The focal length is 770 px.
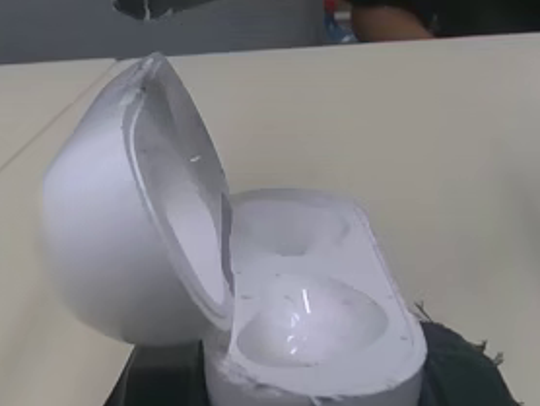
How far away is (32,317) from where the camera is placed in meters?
0.306

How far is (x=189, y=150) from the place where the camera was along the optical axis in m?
0.088

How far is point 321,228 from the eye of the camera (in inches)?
3.45

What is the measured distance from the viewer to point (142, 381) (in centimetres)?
7.1

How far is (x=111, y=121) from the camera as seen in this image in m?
0.072

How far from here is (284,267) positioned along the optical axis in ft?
0.260

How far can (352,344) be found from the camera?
68mm

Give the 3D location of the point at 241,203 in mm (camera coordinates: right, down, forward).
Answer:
(-3, 0, 93)

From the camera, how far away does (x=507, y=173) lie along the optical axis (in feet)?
1.239

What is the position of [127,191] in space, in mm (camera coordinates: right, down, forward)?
(-13, -1, 67)

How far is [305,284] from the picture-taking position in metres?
0.076

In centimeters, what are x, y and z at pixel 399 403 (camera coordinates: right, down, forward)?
(1.1, 1.8, 6.6)

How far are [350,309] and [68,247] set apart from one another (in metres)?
0.027
